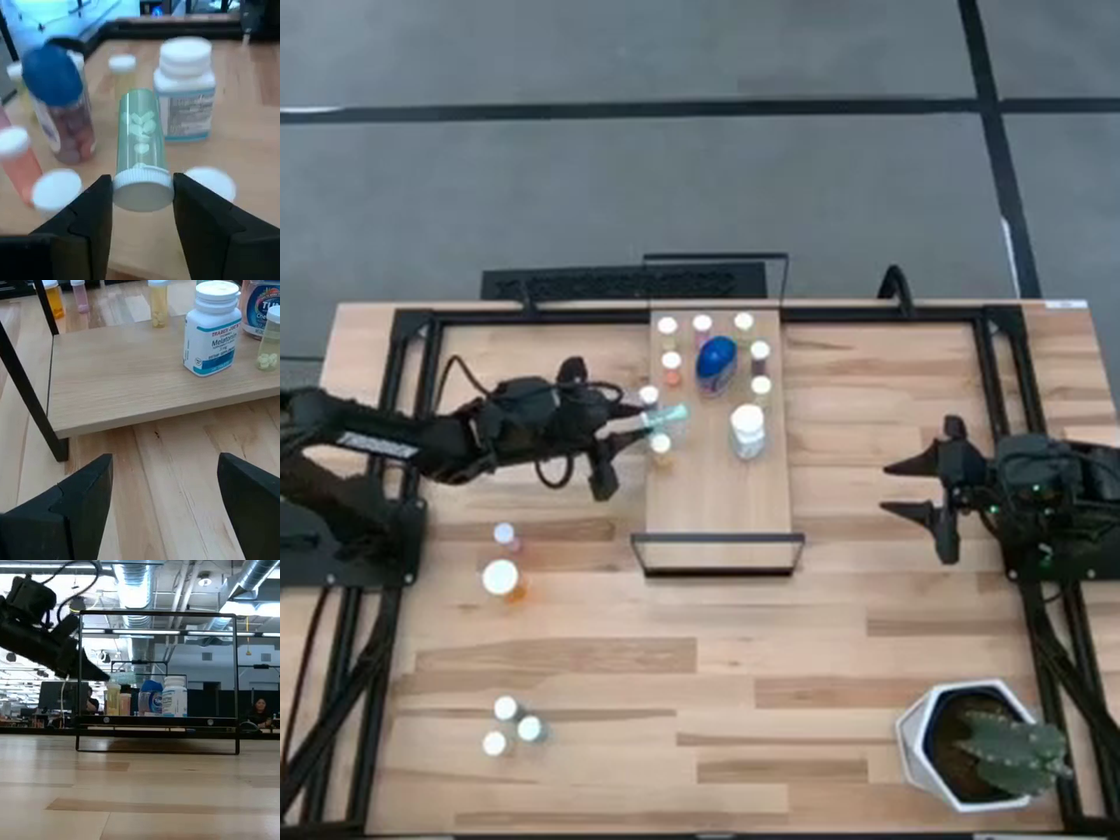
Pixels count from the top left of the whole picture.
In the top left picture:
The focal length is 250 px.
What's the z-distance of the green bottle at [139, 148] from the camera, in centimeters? 10.9 centimeters
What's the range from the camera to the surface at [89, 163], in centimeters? 22.5 centimeters
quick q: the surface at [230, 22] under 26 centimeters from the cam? no
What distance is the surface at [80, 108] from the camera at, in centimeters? 19.2 centimeters
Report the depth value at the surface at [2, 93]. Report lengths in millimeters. 2169 millimeters
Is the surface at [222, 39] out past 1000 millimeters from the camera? no
